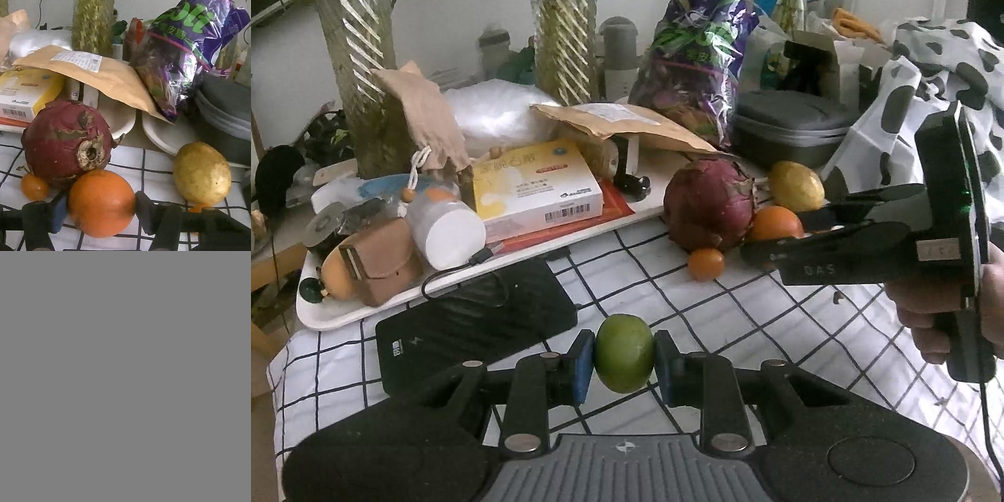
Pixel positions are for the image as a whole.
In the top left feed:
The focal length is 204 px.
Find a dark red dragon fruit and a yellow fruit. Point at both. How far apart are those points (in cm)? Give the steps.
Dark red dragon fruit: pixel (67, 147), depth ~ 14.5 cm
Yellow fruit: pixel (202, 172), depth ~ 15.8 cm
Difference across the image ~ 11.2 cm
Depth difference = 15.8 - 14.5 = 1.3 cm
Distance = sqrt(difference across the image**2 + depth difference**2) = sqrt(11.2**2 + 1.3**2) = 11.3 cm
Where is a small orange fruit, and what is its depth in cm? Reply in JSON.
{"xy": [34, 187], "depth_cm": 16.7}
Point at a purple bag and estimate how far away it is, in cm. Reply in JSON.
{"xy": [192, 46], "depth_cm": 21.4}
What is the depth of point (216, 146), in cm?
18.9
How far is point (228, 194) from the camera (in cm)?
18.7
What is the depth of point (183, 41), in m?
0.214
